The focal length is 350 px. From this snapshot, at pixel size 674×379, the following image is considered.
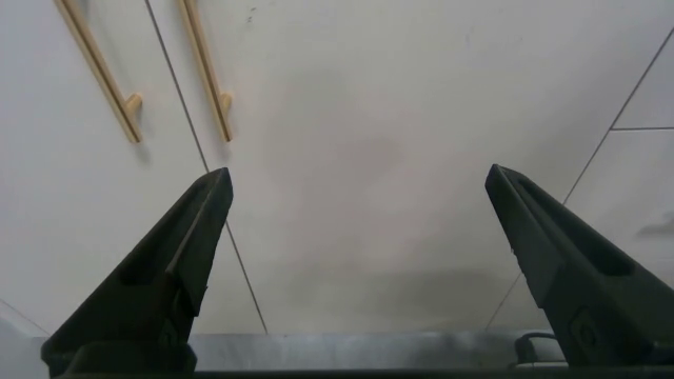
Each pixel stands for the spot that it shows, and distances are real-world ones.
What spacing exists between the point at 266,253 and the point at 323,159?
177mm

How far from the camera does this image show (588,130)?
315mm

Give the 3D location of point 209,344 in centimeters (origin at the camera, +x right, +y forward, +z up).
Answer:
(-27.5, 73.5, -33.3)

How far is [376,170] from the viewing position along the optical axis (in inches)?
13.66

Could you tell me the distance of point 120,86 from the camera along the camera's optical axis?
27.8cm

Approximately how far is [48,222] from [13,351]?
413 mm

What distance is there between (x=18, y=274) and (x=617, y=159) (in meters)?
0.771

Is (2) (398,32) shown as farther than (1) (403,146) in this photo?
No

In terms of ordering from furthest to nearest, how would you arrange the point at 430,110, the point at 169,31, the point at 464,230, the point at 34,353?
the point at 34,353
the point at 464,230
the point at 430,110
the point at 169,31

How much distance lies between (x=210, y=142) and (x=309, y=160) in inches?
3.74

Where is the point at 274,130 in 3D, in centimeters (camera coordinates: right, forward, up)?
(-5.5, 31.0, 5.7)

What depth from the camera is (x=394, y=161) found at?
0.339m

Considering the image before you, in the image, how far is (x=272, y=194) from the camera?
1.214ft

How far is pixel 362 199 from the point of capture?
37.7cm

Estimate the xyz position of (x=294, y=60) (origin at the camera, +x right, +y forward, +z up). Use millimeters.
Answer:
(-32, 264, 103)

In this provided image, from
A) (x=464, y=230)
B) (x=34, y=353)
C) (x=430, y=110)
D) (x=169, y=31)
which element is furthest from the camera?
(x=34, y=353)

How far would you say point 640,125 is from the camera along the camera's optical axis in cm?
31.3

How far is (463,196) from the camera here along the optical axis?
0.376 metres

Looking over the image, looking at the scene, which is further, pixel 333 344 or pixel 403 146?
pixel 333 344

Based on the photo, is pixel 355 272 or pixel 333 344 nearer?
pixel 355 272

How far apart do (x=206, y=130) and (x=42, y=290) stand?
1.431ft

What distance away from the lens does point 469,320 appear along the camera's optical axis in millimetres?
594

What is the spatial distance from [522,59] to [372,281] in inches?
13.67
